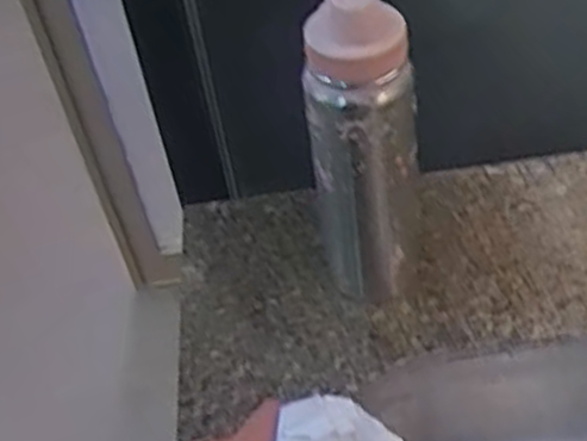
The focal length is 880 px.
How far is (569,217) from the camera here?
0.763 m

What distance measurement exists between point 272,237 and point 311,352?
0.134 m

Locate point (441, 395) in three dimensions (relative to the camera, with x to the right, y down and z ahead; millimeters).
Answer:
(126, 149, 751)

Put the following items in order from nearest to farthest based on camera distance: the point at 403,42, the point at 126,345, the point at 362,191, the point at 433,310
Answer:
1. the point at 403,42
2. the point at 362,191
3. the point at 433,310
4. the point at 126,345

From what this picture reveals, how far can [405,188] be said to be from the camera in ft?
2.100

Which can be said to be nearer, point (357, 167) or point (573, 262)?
point (357, 167)

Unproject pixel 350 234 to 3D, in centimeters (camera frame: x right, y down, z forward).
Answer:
(4.5, 1.1, 69.1)

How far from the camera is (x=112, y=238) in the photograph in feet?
6.283

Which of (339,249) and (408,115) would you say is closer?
(408,115)

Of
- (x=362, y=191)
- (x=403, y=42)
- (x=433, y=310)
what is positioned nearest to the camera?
(x=403, y=42)

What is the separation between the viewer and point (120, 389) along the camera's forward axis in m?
2.047

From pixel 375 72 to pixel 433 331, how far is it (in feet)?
0.758

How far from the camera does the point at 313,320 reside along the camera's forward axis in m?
0.725

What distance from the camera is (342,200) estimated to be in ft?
2.179

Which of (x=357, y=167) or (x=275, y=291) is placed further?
(x=275, y=291)

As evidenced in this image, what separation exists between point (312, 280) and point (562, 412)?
0.263m

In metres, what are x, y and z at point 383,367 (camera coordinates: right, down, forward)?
(0.071, 0.116, 0.693)

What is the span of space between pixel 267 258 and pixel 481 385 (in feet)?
0.704

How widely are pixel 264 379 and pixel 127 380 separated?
4.615 ft

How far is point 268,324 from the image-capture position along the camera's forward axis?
0.728 metres

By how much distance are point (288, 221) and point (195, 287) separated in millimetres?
101

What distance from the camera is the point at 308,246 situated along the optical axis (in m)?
0.770

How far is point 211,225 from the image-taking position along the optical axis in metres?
0.811
